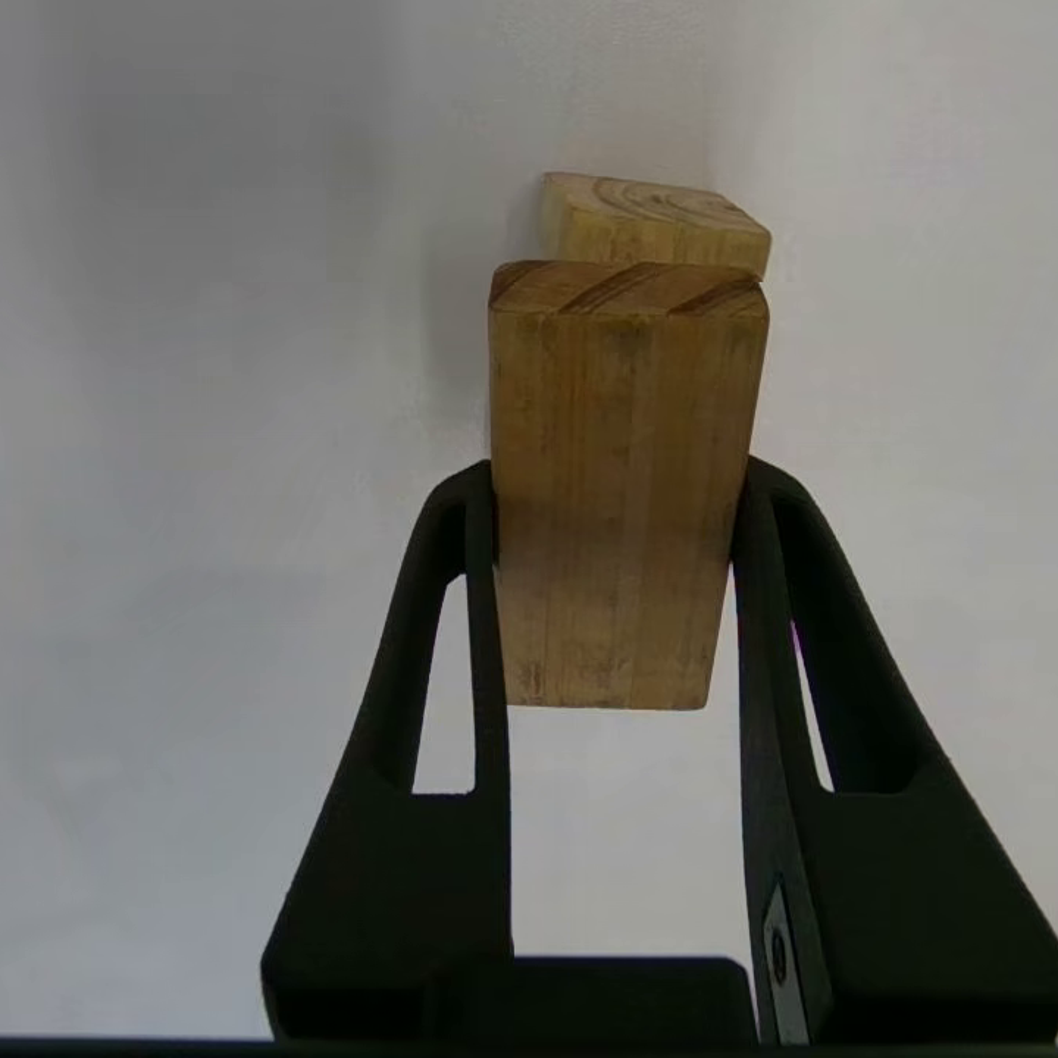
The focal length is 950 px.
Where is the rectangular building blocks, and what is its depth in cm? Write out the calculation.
Position in the image: (620, 485)
Endpoints: (493, 483), (739, 487)
Apparent size = √((739 − 493)² + (487 − 483)²) = 246 px
Real size ≈ 3.1 cm
Distance = focal length × real size / apparent size = 950 × 3.1 / 246 = 12.0 cm
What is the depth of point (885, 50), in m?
0.161
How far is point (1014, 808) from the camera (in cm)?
26.2
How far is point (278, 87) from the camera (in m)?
0.151
